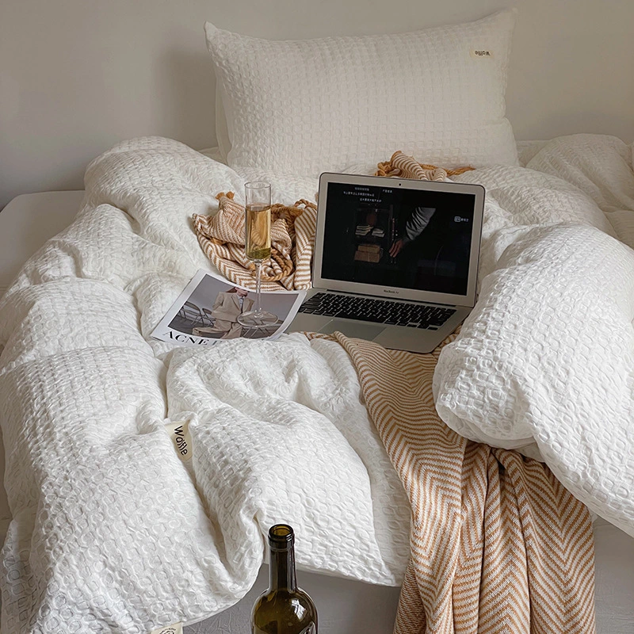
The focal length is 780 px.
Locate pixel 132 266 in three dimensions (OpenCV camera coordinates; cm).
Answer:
(-34, -9, 143)

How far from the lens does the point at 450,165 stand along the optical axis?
6.53 ft

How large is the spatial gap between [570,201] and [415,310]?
0.44 m

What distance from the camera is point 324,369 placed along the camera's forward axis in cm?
109

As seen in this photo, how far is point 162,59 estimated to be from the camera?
2.23 m

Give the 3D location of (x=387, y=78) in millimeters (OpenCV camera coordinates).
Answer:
(178, -601, 1961)

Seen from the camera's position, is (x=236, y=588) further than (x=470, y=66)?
No

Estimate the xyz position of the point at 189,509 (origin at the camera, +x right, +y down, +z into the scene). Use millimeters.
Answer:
(-137, 206, 833)

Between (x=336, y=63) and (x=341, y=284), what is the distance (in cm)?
73

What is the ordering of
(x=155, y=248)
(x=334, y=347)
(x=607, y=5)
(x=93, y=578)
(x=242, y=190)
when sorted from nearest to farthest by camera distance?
(x=93, y=578), (x=334, y=347), (x=155, y=248), (x=242, y=190), (x=607, y=5)

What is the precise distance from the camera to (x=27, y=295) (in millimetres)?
1268

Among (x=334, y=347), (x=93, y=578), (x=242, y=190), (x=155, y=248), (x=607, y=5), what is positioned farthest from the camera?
(x=607, y=5)

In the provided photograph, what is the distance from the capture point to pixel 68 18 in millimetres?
2184

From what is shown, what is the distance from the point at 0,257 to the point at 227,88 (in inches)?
27.2

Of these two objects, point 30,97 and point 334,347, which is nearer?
point 334,347

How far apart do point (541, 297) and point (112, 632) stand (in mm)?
624

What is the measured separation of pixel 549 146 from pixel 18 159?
1541 mm

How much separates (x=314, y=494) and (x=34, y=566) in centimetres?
30

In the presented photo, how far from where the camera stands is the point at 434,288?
144 cm

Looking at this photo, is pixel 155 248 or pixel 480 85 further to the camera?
pixel 480 85

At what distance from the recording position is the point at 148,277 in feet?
4.63

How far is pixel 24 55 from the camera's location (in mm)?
2223

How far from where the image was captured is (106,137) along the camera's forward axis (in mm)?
2320
